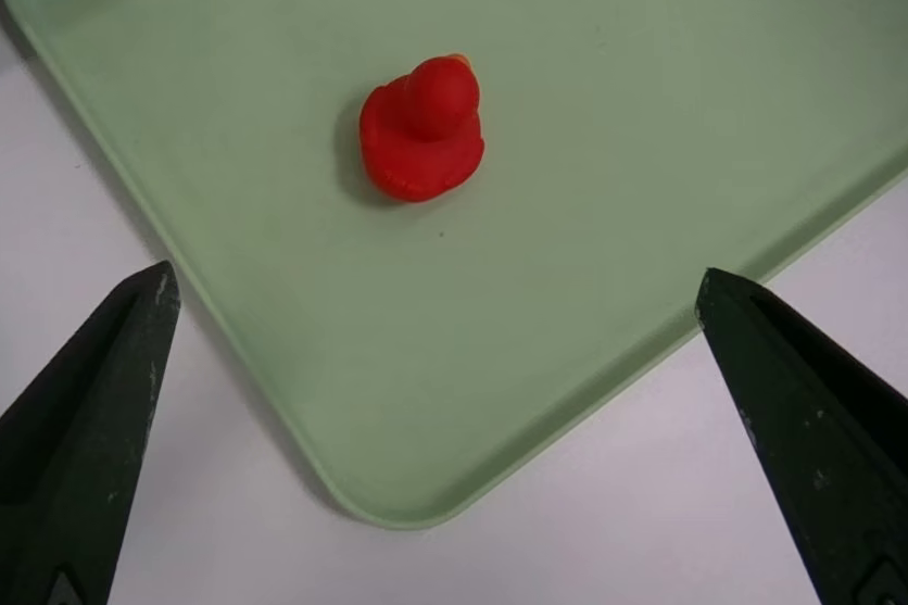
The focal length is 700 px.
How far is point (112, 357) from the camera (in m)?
0.094
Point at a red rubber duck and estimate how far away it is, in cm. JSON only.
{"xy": [420, 120], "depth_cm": 23.9}
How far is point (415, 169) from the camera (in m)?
0.249
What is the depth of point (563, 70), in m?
0.285
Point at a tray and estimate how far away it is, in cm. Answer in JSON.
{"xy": [739, 62], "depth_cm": 29.6}
